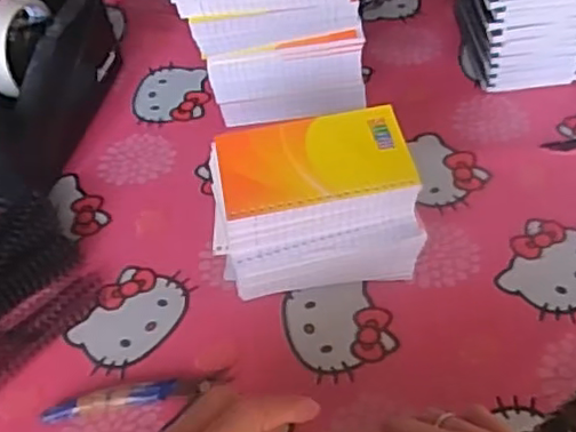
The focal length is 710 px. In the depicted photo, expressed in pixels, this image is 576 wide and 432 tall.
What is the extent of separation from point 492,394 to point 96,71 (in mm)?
457

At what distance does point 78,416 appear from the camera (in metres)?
0.48

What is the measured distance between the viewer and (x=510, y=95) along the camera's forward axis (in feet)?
2.14

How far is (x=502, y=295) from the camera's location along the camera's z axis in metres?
0.52

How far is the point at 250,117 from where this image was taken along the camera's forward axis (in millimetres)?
645

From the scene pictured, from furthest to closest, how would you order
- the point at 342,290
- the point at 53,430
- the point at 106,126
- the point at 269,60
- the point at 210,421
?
the point at 106,126, the point at 269,60, the point at 342,290, the point at 53,430, the point at 210,421

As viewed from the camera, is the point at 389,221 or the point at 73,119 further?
the point at 73,119

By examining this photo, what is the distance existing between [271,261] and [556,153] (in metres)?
0.27

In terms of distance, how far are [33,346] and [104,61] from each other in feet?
0.97

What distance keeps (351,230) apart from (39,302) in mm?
243

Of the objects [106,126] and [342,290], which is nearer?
[342,290]

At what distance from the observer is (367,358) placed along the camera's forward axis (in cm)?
49.5

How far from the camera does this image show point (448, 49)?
71.0 centimetres

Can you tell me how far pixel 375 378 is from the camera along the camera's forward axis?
48.6 centimetres

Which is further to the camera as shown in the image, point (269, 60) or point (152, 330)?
point (269, 60)

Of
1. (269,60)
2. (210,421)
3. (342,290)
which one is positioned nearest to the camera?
(210,421)

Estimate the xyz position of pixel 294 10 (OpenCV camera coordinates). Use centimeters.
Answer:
(0.5, -16.0, 55.0)

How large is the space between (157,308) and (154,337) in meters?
0.03

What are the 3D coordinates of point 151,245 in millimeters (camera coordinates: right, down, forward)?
(-110, 23, 576)

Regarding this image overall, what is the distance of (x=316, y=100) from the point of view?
0.64 meters

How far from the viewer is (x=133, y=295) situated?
54.8 centimetres

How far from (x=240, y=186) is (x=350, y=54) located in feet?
0.63

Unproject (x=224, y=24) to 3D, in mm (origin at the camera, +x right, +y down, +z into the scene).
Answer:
(-50, -151, 561)
